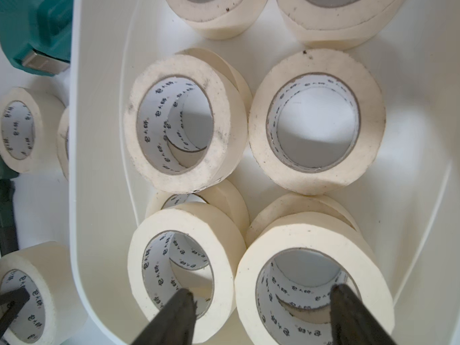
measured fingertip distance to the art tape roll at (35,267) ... 31.7 cm
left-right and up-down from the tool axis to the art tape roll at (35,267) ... left by 26.2 cm / down by 12.4 cm
